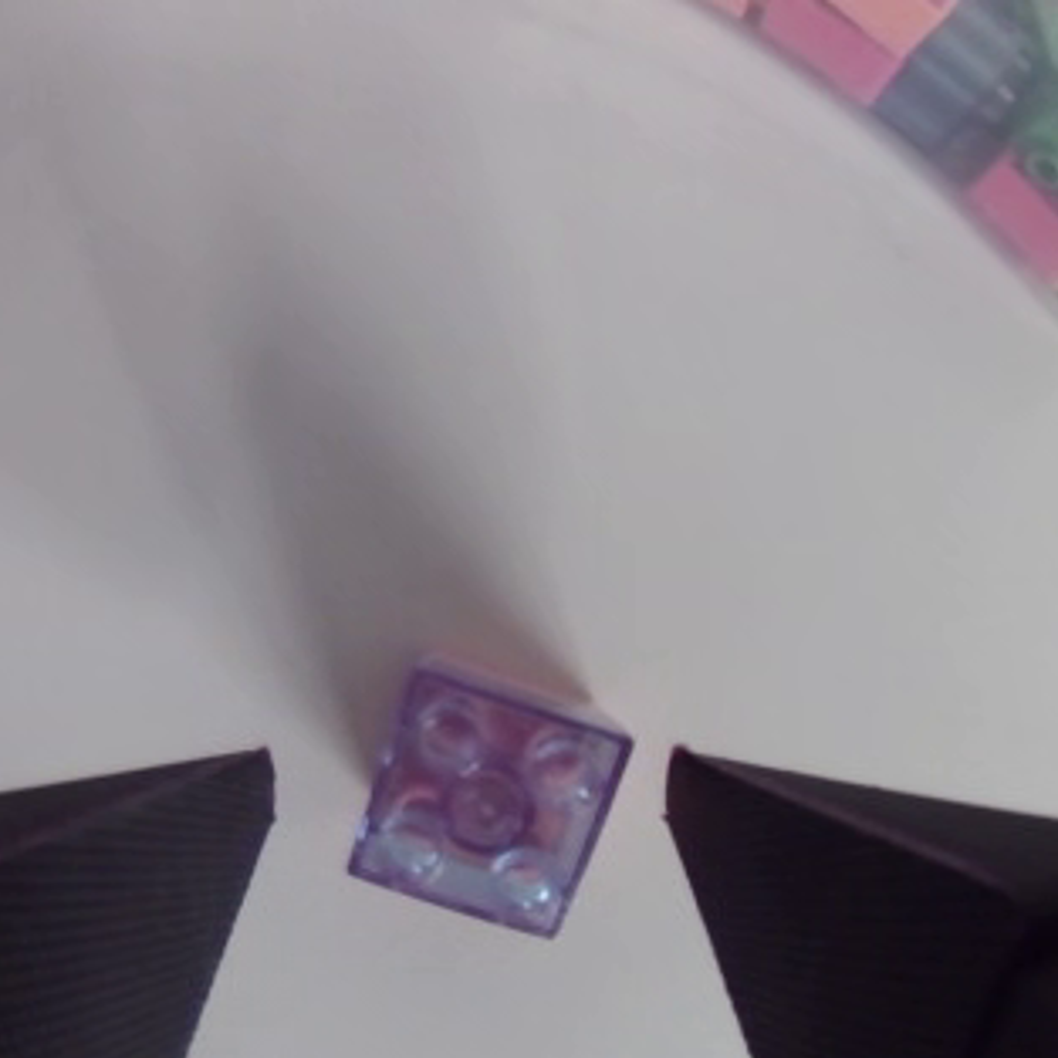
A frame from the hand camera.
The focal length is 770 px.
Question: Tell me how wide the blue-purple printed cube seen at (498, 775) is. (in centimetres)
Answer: I'd say 3.0 centimetres.

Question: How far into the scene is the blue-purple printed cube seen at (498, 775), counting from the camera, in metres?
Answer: Depth: 0.099 metres.

